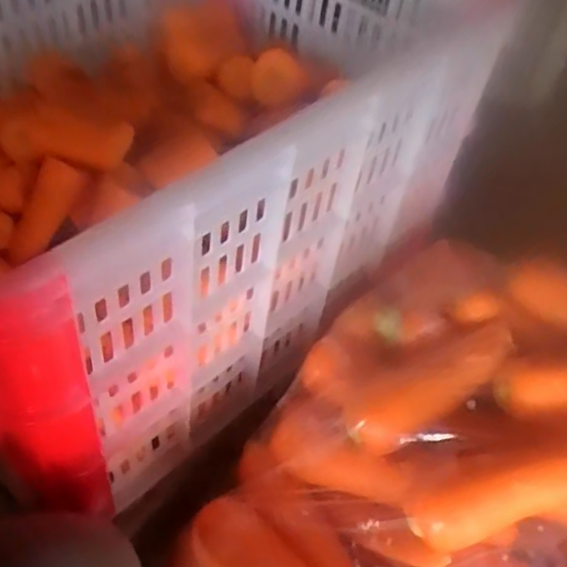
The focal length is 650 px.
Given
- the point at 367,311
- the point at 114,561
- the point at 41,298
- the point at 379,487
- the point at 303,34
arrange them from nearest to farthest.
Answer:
1. the point at 41,298
2. the point at 114,561
3. the point at 379,487
4. the point at 367,311
5. the point at 303,34

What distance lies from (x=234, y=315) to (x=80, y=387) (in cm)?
14.6

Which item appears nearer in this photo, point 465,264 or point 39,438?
point 39,438

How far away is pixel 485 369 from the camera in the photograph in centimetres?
45.3

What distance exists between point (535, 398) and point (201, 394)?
245 mm

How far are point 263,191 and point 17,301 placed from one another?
0.534ft

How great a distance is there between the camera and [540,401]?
443 mm

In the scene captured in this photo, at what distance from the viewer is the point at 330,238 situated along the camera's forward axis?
53.9cm

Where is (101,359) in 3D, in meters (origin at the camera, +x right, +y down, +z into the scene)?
(-0.112, 0.047, 0.390)

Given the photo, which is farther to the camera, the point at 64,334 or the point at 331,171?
the point at 331,171

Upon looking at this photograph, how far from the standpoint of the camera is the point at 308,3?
73.4 centimetres

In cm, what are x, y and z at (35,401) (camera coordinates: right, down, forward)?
(-14.4, 6.8, 36.1)

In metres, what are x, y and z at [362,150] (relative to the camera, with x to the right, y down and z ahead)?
(0.053, -0.089, 0.484)

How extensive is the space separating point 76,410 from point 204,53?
37.4 centimetres

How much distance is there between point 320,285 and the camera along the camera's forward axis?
57.2 cm

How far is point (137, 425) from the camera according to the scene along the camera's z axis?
1.499 feet

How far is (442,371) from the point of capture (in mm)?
446

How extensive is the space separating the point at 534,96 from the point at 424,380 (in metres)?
1.506

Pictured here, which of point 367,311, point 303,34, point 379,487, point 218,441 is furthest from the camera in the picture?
point 303,34

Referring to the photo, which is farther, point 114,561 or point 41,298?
point 114,561

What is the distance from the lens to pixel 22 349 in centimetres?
31.8

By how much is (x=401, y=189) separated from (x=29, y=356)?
378mm

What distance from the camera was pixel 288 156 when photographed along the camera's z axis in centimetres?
39.6
